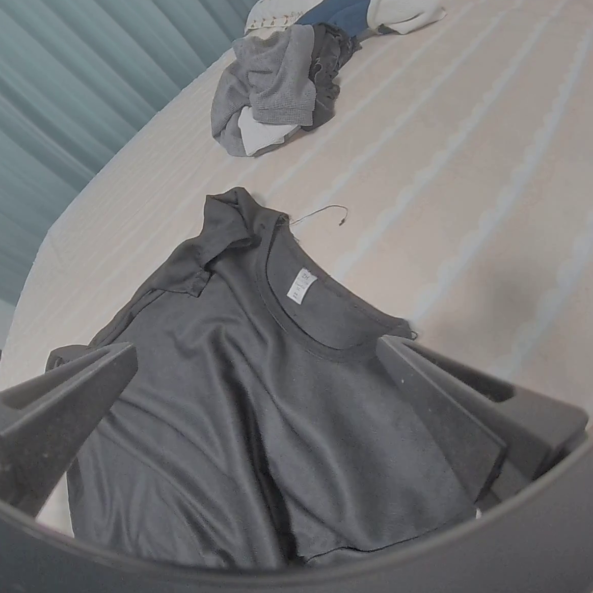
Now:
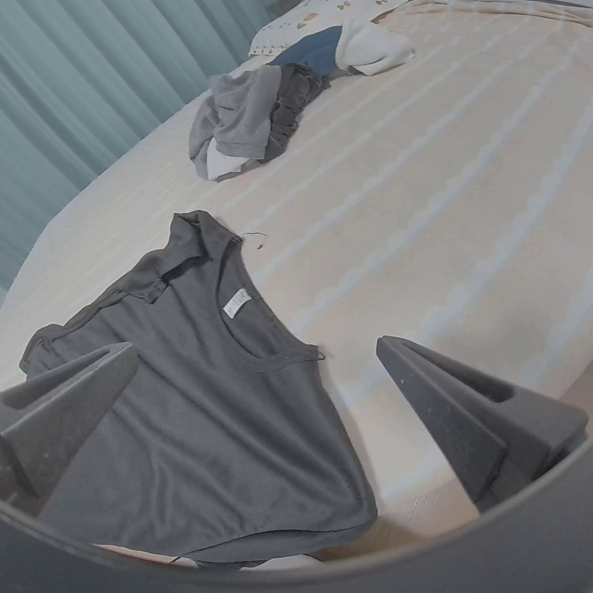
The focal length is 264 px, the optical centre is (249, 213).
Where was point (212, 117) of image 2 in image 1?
[239, 86]
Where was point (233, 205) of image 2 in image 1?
[286, 179]
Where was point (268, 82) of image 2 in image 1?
[304, 41]
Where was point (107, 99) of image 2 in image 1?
[98, 92]
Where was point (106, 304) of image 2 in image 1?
[139, 307]
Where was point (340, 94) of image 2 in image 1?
[376, 55]
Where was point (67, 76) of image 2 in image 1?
[54, 72]
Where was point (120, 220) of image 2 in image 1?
[138, 214]
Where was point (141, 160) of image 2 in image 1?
[146, 149]
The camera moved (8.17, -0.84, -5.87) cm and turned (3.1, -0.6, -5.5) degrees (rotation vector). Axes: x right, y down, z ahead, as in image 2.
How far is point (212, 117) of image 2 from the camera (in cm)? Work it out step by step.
Match in image 1: (239, 86)
Lens distortion: too large to triangulate
Depth ≈ 50.0 cm
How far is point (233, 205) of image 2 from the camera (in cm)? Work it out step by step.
Match in image 1: (286, 179)
Lens distortion: small
Corrected for the turn = (286, 179) rotated by (-3.1, 0.6, 5.5) degrees = (291, 197)
Disparity in x = 291 - 233 = 58 px
Pixels from centre = 291 - 249 = 42 px
Depth = (focal length × move right - pixels from centre × move ahead) / disparity = (264 × 8.17 - 42 × (-5.87)) / 58 = (2156.88 - (-246.54)) / 58 = 2403.42 / 58 = 41.4 cm
